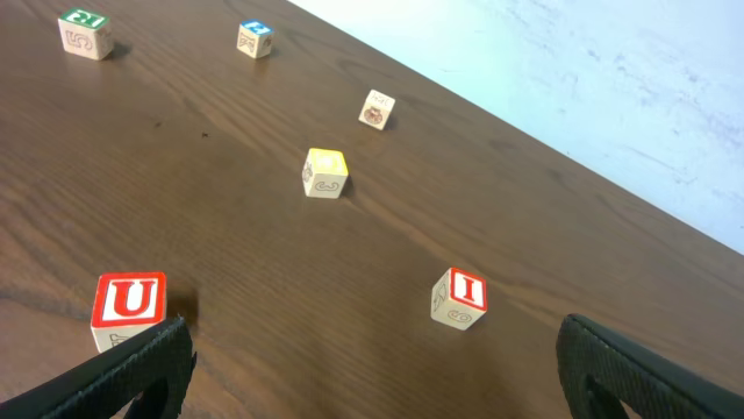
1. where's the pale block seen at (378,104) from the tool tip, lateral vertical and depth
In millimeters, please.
To touch the pale block seen at (378,104), the robot must shift its gripper 9 mm to the right, 2 mm up and 359 mm forward.
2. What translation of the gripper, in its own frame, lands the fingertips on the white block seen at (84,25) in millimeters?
The displacement from the fingertips to the white block seen at (84,25) in the end-effector frame is 252 mm to the left, 81 mm up and 291 mm forward.
